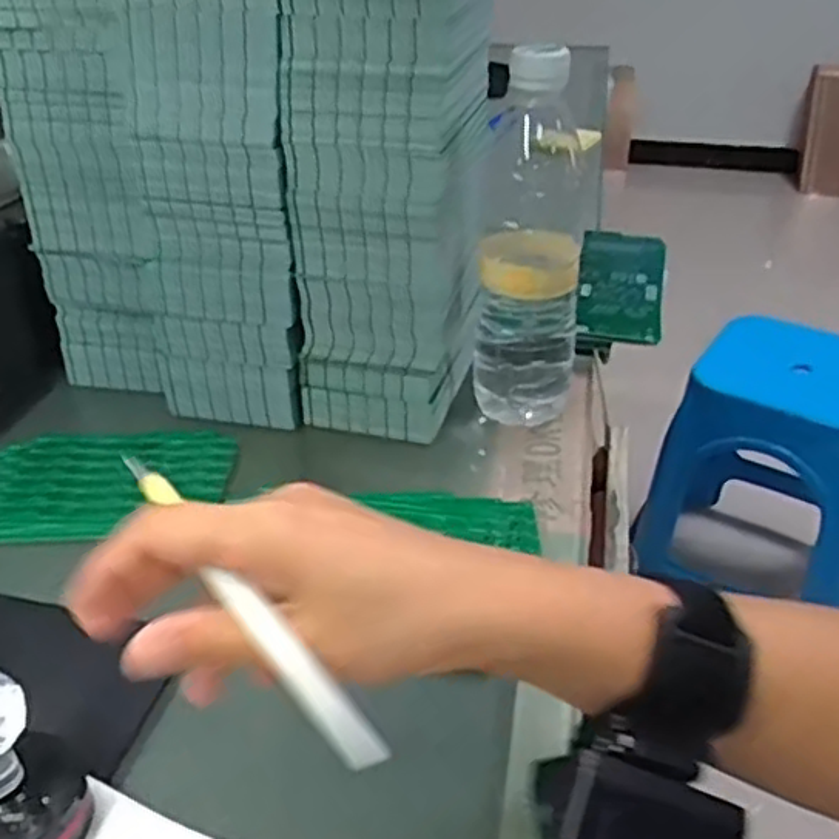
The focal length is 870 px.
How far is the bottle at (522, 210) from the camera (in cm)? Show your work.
Opposite edges: (547, 43), (517, 426)
Real size parallel to the image plane ≈ 23.5 cm
Apparent size = √((547 − 517)² + (426 − 43)²) = 384 px
Distance = focal length × real size / apparent size = 870 × 23.5 / 384 = 53.2 cm
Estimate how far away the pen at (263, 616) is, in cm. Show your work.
Opposite edges: (123, 454), (372, 766)
Real size parallel to the image plane ≈ 13.0 cm
Apparent size = √((372 − 123)² + (766 − 454)²) = 399 px
Distance = focal length × real size / apparent size = 870 × 13.0 / 399 = 28.3 cm
